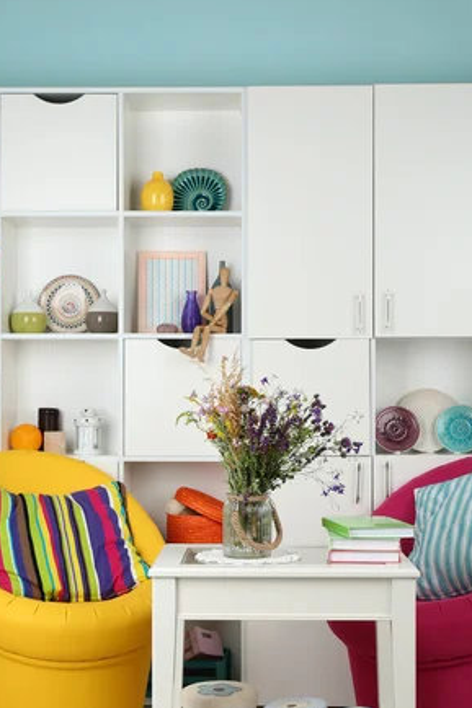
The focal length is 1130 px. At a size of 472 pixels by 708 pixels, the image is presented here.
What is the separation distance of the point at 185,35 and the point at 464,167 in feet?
3.93

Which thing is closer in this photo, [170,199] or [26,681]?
[26,681]

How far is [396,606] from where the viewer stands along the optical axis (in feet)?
8.67

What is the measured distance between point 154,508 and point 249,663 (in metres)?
0.72

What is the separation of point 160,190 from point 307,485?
1.19m

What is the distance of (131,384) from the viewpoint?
402 centimetres

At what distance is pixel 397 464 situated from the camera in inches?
156

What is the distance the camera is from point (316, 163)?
3981 mm

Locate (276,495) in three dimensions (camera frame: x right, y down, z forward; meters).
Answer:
(0.14, 0.50, 3.93)

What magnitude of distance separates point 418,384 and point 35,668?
5.93ft

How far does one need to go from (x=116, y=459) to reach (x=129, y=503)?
0.24 metres

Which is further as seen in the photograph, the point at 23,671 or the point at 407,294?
the point at 407,294

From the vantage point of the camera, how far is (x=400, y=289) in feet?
13.0

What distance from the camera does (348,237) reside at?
3.97m

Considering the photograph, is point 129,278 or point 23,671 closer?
point 23,671

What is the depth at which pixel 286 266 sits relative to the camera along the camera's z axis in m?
3.97

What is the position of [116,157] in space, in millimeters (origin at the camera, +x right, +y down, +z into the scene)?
(-424, -700, 4047)

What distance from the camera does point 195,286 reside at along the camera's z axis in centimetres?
424

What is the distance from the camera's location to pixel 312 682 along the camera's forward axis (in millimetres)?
3909

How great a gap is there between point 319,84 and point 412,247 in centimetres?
79

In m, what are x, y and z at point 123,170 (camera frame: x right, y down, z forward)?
(-0.40, -0.66, 4.06)
